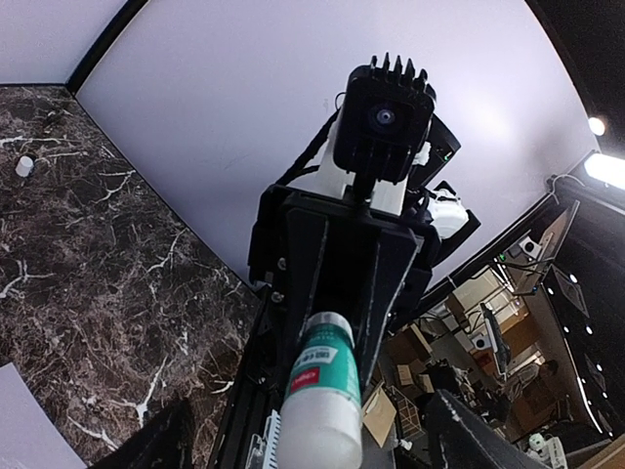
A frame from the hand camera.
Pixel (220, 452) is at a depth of 15 inches.
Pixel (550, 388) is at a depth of 145 inches.
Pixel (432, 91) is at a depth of 5 inches.
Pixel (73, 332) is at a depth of 13 inches.
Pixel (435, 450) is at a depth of 3 inches.
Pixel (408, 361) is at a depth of 136 inches.
